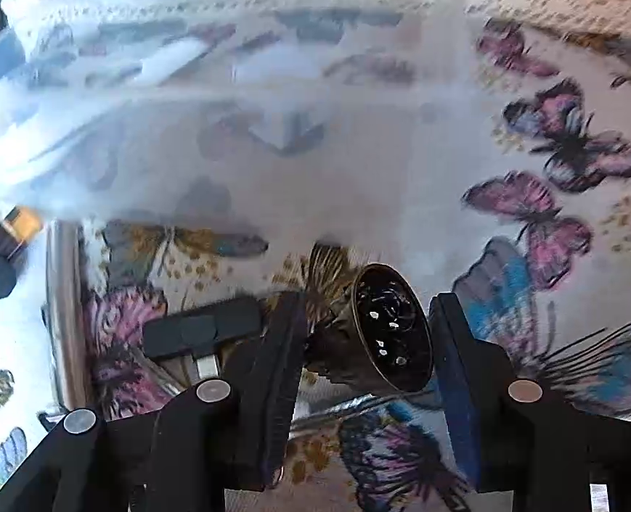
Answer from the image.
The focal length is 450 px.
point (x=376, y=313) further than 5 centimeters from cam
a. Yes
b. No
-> a. Yes
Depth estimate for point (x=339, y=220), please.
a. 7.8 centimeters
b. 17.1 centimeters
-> b. 17.1 centimeters
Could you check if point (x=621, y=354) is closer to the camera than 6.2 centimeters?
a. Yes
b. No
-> b. No
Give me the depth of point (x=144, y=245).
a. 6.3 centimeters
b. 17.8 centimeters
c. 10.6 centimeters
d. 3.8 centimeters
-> b. 17.8 centimeters
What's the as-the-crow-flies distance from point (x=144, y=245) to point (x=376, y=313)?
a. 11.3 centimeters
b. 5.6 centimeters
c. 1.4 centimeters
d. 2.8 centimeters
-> a. 11.3 centimeters
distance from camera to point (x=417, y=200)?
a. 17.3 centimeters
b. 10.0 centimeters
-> a. 17.3 centimeters
